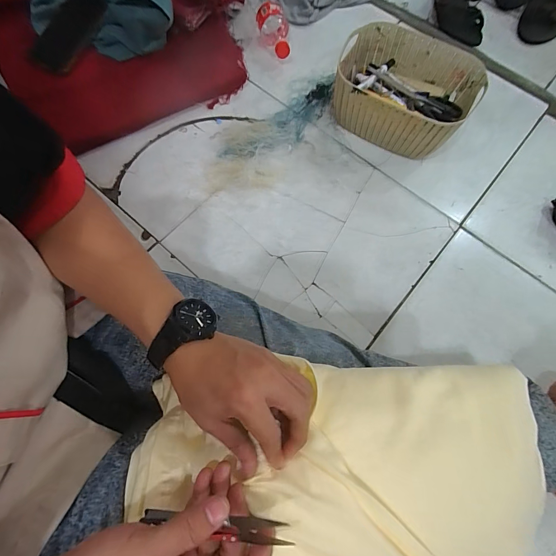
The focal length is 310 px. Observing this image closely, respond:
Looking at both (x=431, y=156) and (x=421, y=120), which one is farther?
(x=431, y=156)

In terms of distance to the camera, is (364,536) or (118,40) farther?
(118,40)

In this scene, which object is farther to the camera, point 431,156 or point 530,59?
point 530,59

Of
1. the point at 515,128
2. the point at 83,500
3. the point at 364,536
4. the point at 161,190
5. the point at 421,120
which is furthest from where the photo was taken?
the point at 515,128

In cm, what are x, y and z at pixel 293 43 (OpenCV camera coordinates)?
(3.5, -54.9, 73.4)

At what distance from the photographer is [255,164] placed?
1.992 ft

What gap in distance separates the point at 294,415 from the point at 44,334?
0.771 ft

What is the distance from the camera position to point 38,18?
0.569 meters

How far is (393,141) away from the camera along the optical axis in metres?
0.600

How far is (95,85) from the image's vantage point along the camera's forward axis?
582 millimetres

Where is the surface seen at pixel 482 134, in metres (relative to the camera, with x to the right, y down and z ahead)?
(0.421, -0.296, 0.648)

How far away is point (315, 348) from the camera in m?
0.381

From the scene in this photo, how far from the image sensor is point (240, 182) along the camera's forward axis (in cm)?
60.4

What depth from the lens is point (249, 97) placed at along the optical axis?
68.5 centimetres

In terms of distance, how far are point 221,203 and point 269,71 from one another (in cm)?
36.3

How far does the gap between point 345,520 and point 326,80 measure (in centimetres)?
73.7

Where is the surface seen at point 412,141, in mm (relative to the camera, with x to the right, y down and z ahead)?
(247, -250, 576)

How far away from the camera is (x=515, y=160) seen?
642 millimetres

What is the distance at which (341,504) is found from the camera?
24.4cm

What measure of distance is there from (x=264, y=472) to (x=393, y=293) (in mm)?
388

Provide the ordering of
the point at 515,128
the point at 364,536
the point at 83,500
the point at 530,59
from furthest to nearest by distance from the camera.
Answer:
the point at 530,59 > the point at 515,128 > the point at 83,500 > the point at 364,536

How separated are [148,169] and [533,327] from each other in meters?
0.761

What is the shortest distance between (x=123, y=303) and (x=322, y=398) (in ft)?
0.695
